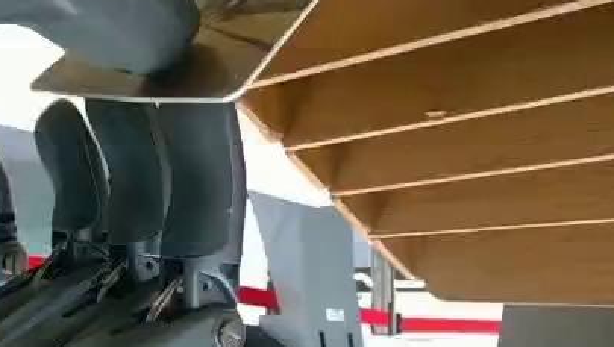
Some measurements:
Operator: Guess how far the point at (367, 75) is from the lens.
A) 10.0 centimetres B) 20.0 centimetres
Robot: B)
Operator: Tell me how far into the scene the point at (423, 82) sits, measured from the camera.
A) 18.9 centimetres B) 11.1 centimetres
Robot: A)
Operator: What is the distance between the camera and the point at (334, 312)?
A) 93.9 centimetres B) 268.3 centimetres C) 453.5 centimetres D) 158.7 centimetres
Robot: D)
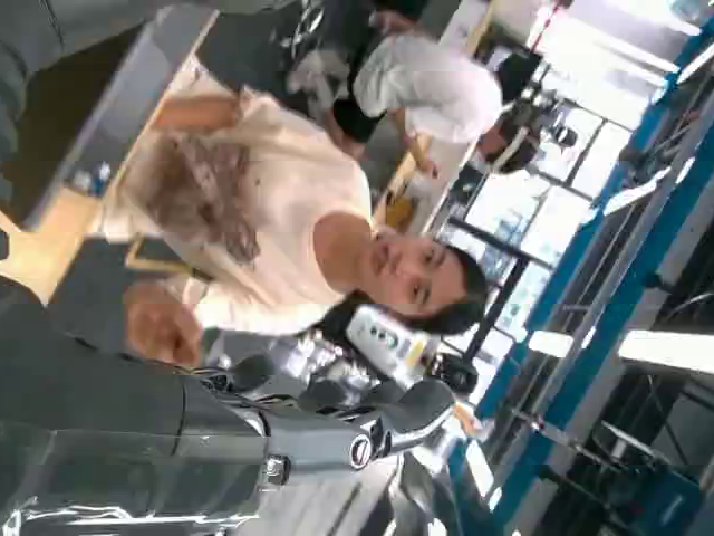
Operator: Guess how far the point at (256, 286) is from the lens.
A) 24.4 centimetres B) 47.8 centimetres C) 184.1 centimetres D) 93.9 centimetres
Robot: D)
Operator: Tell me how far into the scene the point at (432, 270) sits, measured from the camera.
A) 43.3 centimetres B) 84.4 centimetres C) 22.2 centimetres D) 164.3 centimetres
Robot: B)
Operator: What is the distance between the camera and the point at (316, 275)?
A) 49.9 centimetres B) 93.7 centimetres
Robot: B)
